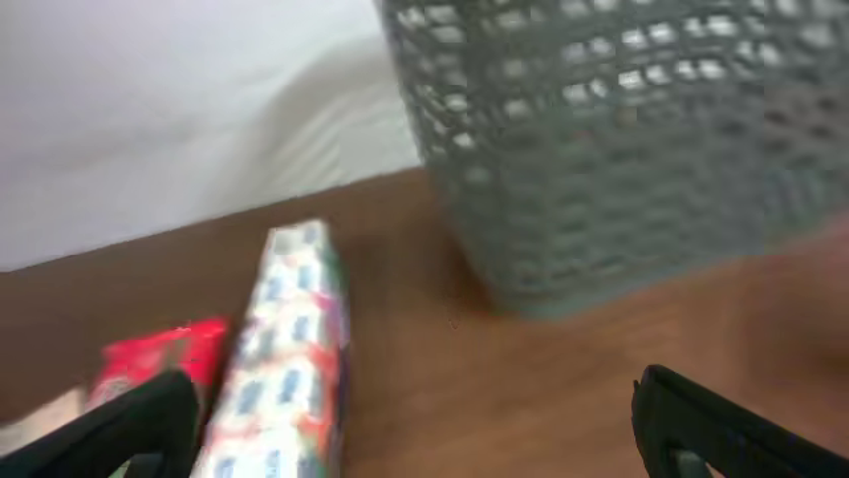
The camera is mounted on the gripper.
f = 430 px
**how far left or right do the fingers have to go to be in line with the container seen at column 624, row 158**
Right by 124mm.

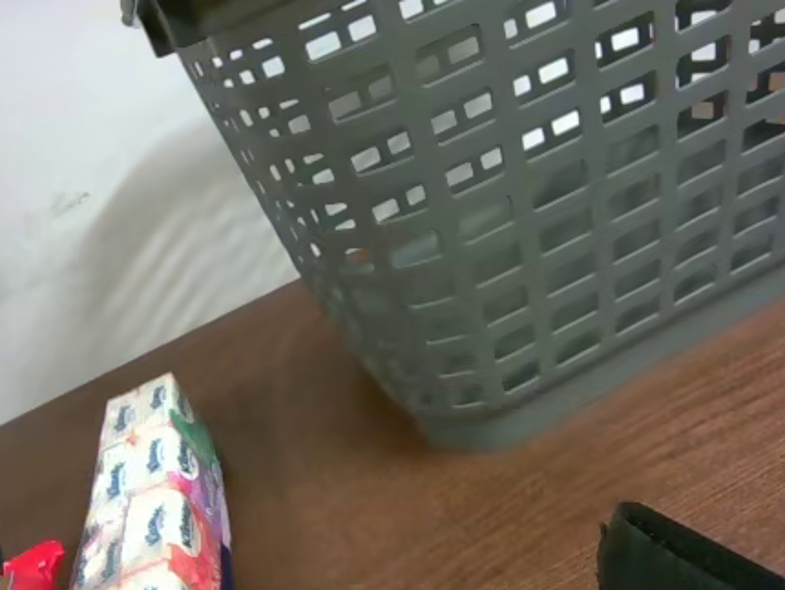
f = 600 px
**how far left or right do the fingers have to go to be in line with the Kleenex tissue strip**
Left by 73mm.

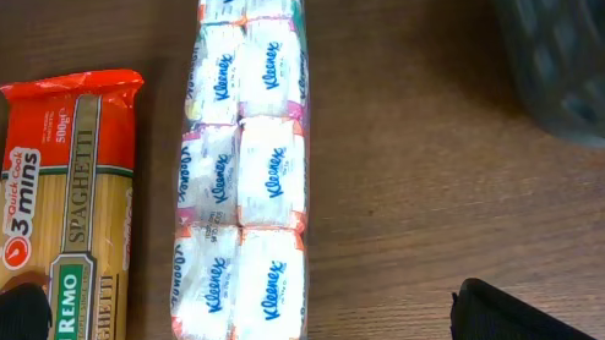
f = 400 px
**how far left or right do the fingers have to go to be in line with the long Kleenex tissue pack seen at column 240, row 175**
Left by 9mm.

